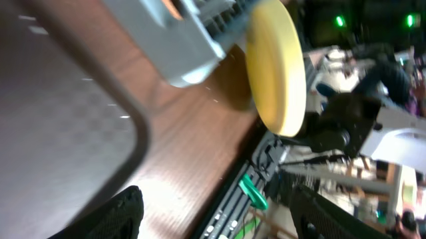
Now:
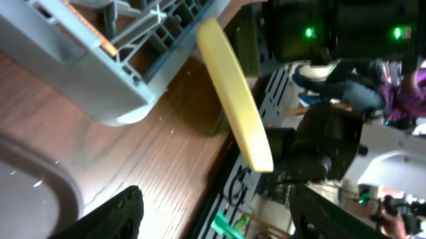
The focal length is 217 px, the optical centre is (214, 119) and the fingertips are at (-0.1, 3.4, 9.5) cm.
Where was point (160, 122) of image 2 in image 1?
[208, 92]
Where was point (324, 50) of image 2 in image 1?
[351, 35]
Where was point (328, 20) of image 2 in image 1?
[355, 11]
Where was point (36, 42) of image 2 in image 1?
[150, 9]
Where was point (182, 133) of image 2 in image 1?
[222, 104]
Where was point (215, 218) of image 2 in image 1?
[243, 179]
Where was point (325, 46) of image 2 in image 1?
[352, 31]
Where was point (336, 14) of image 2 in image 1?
[363, 7]
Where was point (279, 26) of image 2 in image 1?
[315, 16]
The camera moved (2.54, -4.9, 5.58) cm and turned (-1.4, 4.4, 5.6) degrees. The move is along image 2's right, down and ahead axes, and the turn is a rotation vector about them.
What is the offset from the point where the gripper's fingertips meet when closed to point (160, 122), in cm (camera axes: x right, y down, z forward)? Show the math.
Same point in image 1: (208, 92)
Lens distortion: small
Corrected for the turn = (208, 92) rotated by (1.4, -4.4, -5.6) degrees = (188, 88)
Parallax in y = 88 - 122 = -34 px
Pixels from centre = 88 - 119 = -31 px
Depth = (focal length · move down - pixels from centre · move ahead) / parallax = (217 · (-4.9) - (-31) · 5.58) / (-34) = (-1063.3 - (-172.98)) / (-34) = -890.32 / (-34) = 26.2 cm
Right of the camera = (x - centre x) · depth / focal length = (160 - 214) · 26.2 / 217 = -6.5 cm
Down from the camera = (y - centre y) · depth / focal length = (122 - 119) · 26.2 / 217 = 0.4 cm
Offset = (right, down, depth) - fingertips = (-6.5, 0.4, 26.2) - (-0.1, 3.4, 9.5) = (-6.4, -3.0, 16.7) cm
Between the fingers? no
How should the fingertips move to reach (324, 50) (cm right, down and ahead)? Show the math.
Same point in image 1: (351, 35)
Lens distortion: small
Corrected for the turn = (351, 35) rotated by (1.4, -4.4, -5.6) degrees = (321, 21)
Parallax in y = 21 - 50 = -29 px
Pixels from centre = 21 - 119 = -98 px
Depth = (focal length · move down - pixels from centre · move ahead) / parallax = (217 · (-4.9) - (-98) · 5.58) / (-29) = (-1063.3 - (-546.84)) / (-29) = -516.46 / (-29) = 17.8 cm
Right of the camera = (x - centre x) · depth / focal length = (324 - 214) · 17.8 / 217 = 9.0 cm
Down from the camera = (y - centre y) · depth / focal length = (50 - 119) · 17.8 / 217 = -5.7 cm
Offset = (right, down, depth) - fingertips = (9.0, -5.7, 17.8) - (-0.1, 3.4, 9.5) = (9.1, -9.1, 8.3) cm
Between the fingers? no
